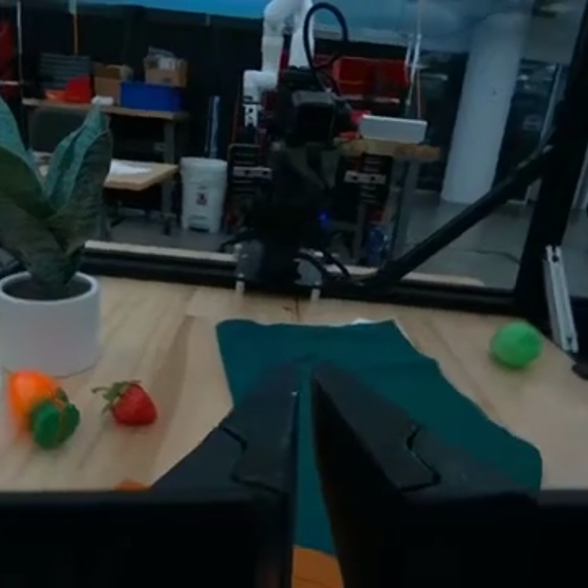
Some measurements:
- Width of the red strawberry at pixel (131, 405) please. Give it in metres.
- 0.030 m
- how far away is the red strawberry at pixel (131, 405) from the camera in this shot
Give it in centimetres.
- 42.0 cm
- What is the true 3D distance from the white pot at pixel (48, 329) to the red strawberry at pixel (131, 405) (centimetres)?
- 11.5 cm
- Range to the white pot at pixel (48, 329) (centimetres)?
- 47.0 cm
